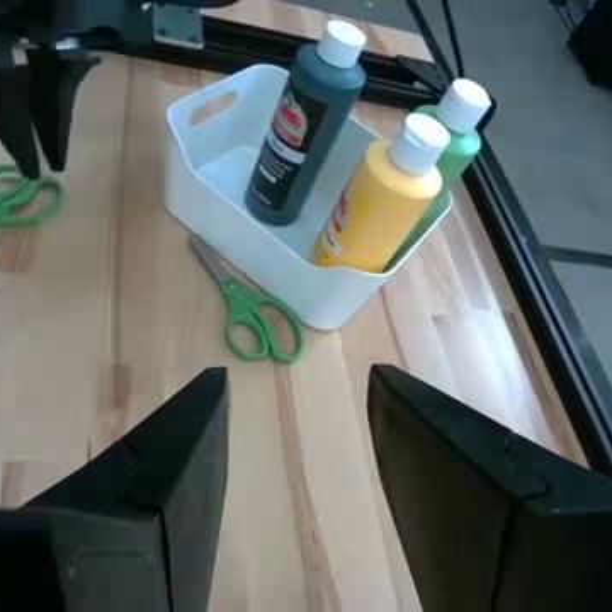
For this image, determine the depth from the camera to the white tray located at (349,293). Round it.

Roughly 37 cm

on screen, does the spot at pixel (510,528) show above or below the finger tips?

Below

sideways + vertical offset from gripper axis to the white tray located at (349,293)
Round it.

Right by 5 cm and down by 7 cm

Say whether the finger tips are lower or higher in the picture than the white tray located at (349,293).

Lower

